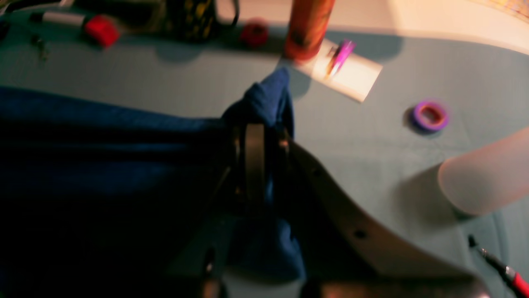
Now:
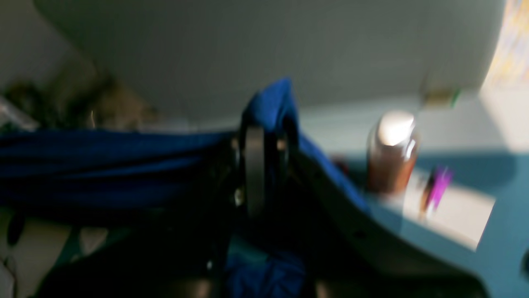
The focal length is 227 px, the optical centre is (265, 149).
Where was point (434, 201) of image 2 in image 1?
[337, 66]
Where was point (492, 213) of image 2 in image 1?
[379, 77]
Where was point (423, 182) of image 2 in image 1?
[332, 52]
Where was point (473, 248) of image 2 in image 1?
[362, 100]
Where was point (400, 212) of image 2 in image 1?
[310, 73]
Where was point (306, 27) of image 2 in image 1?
out of view
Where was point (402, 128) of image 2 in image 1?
out of view
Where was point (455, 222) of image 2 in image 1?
[351, 81]
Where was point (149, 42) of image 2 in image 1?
out of view
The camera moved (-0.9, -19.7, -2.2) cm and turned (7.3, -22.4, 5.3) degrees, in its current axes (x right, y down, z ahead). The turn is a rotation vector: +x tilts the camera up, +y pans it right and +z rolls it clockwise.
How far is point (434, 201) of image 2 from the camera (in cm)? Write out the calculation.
In image 1: (337, 66)
Lens distortion: small
Without the rotation = (337, 66) rotated by (-7.3, 22.4, -5.3) degrees = (440, 71)
Parallax in y = 71 - 201 = -130 px
Pixels from centre = 71 - 149 = -78 px
Depth = (focal length · move down - pixels from centre · move ahead) / parallax = (227 · (-19.7) - (-78) · (-2.2)) / (-130) = (-4471.9 - 171.6) / (-130) = -4643.5 / (-130) = 35.7 cm
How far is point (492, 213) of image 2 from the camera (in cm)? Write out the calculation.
In image 1: (379, 77)
Lens distortion: small
Without the rotation = (379, 77) rotated by (-7.3, 22.4, -5.3) degrees = (508, 71)
Parallax in y = 71 - 213 = -142 px
Pixels from centre = 71 - 149 = -78 px
Depth = (focal length · move down - pixels from centre · move ahead) / parallax = (227 · (-19.7) - (-78) · (-2.2)) / (-142) = (-4471.9 - 171.6) / (-142) = -4643.5 / (-142) = 32.7 cm
